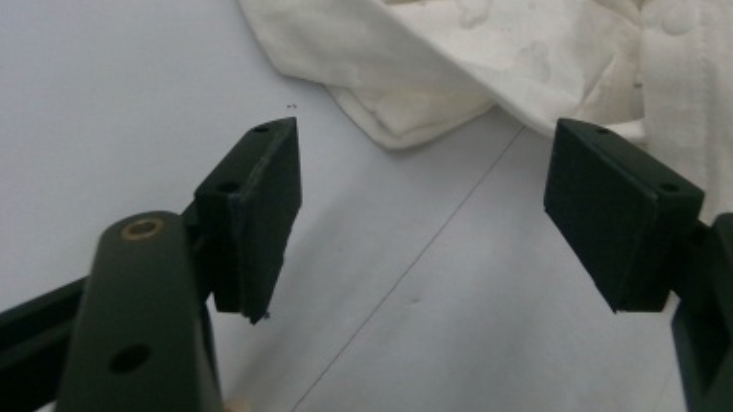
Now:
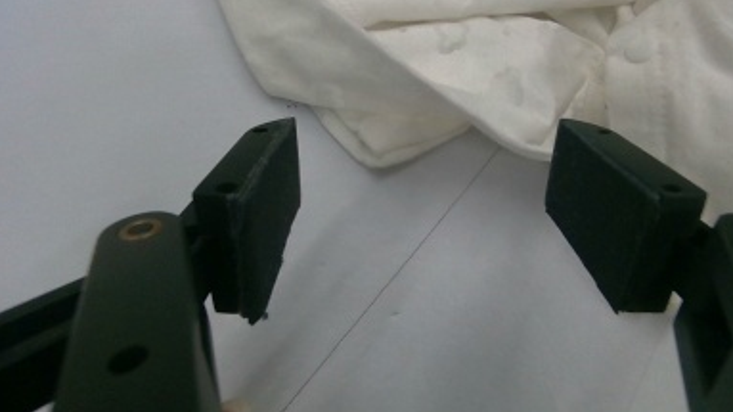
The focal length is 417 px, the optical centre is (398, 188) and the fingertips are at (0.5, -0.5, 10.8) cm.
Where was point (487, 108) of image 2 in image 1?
[512, 85]
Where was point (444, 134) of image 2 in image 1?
[467, 113]
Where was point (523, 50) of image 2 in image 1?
[549, 24]
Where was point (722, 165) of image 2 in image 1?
out of view
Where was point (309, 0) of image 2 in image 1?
out of view
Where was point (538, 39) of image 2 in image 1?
[565, 12]
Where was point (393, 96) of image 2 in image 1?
[413, 74]
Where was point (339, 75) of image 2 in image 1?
[356, 53]
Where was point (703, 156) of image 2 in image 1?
out of view
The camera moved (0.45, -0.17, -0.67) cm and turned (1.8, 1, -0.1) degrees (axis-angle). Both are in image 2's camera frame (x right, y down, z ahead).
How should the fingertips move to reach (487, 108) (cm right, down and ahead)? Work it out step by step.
Match in image 1: (512, 85)
Lens distortion: small
With the camera's turn undone = (512, 85) rotated by (-1.8, -1, 0.1) degrees = (504, 99)
Parallax in x = 504 - 487 = 17 px
Pixels from centre = 504 - 398 = 106 px
Depth = (focal length * move right - pixels from centre * move ahead) / parallax = (417 * 0.45 - 106 * (-0.67)) / 17 = (187.65 - (-71.02)) / 17 = 258.67 / 17 = 15.2 cm
Right of the camera = (x - centre x) * depth / focal length = (487 - 398) * 15.2 / 417 = 3.2 cm
Down from the camera = (y - centre y) * depth / focal length = (108 - 188) * 15.2 / 417 = -2.9 cm
Offset = (right, down, depth) - fingertips = (3.2, -2.9, 15.2) - (0.5, -0.5, 10.8) = (2.7, -2.4, 4.4) cm
Is that point where the fingertips would close? no
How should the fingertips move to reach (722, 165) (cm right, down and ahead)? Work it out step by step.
Match in image 1: out of view, so can't triangulate
Estimated depth: about 12.5 cm
Right of the camera = (x - centre x) * depth / focal length = (722 - 398) * 12.5 / 417 = 9.7 cm
Down from the camera = (y - centre y) * depth / focal length = (165 - 188) * 12.5 / 417 = -0.7 cm
Offset = (right, down, depth) - fingertips = (9.7, -0.7, 12.5) - (0.5, -0.5, 10.8) = (9.2, -0.2, 1.7) cm
Is that point where the fingertips would close? no
